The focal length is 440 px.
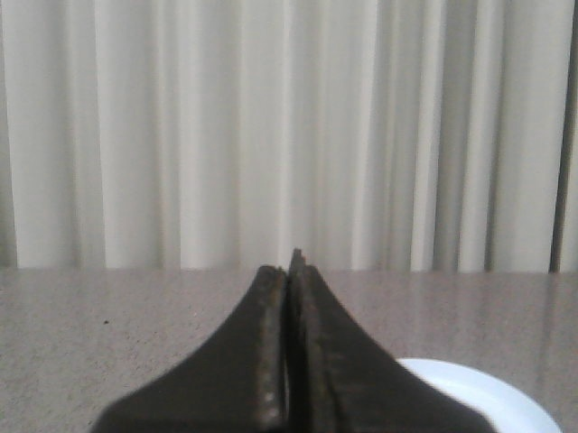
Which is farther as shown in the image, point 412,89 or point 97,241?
point 97,241

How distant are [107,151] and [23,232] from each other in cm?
21.2

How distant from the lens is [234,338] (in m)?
0.081

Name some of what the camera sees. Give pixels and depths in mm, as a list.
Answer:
- plate (479,397): 426 mm

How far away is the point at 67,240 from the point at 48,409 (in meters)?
0.445

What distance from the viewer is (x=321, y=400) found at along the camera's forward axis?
69 millimetres

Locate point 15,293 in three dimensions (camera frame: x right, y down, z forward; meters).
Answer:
(-0.421, 0.149, 0.686)

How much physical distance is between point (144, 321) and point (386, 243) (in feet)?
1.416

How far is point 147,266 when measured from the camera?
81.4 cm

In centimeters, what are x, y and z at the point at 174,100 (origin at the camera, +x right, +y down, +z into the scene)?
(-19.6, -16.4, 75.8)

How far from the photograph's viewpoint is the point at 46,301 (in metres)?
0.659

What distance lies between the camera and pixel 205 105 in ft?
2.435

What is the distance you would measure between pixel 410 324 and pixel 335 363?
55.7cm

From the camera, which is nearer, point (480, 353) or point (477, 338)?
point (480, 353)

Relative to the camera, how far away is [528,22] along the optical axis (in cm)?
73.6

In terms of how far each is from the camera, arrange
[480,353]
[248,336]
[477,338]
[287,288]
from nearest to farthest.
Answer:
[248,336], [287,288], [480,353], [477,338]

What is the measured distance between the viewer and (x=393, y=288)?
710 millimetres

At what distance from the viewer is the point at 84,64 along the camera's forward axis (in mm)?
752
